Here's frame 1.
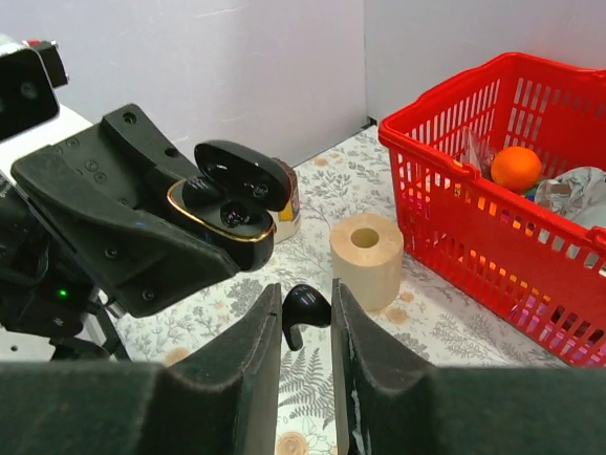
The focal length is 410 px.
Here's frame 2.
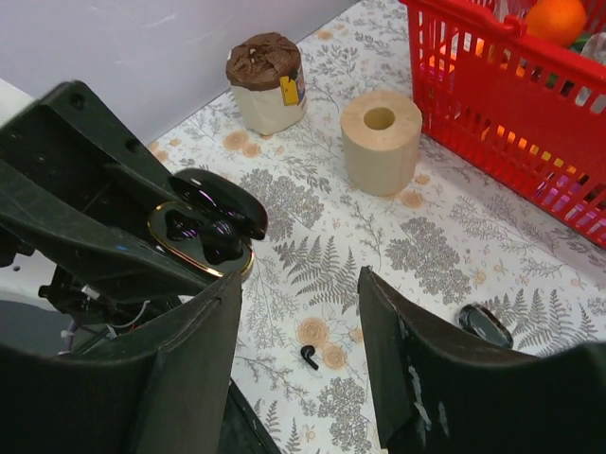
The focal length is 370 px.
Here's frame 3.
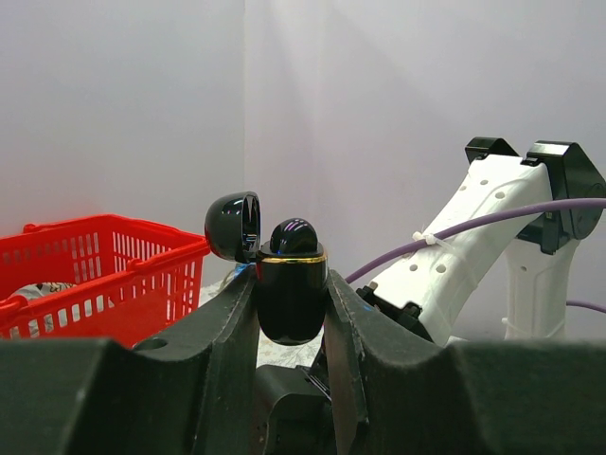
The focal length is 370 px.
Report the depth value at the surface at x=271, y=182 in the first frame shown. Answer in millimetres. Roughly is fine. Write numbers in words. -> One hundred seventy-nine millimetres.
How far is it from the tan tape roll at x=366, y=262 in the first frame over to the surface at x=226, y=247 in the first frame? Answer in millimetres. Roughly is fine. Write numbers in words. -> Three hundred ninety-six millimetres.
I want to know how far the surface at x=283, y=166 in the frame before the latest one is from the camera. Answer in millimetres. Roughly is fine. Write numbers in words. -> Six hundred twelve millimetres.
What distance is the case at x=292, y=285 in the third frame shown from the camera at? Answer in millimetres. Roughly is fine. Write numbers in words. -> One hundred twenty-one millimetres.
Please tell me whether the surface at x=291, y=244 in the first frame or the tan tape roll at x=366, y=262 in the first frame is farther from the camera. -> The surface at x=291, y=244 in the first frame.
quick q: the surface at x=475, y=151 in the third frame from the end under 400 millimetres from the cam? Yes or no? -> No.
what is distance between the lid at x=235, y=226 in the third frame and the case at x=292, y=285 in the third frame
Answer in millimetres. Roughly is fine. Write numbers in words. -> Twenty-eight millimetres.
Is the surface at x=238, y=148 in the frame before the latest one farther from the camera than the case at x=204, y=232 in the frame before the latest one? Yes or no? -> Yes.
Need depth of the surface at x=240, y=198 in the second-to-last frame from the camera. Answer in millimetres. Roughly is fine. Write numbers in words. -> One hundred sixty-nine millimetres.
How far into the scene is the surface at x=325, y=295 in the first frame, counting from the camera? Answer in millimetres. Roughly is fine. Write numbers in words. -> Six hundred fifty-three millimetres.
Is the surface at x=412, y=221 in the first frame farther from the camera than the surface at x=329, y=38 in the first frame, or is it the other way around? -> The surface at x=329, y=38 in the first frame.
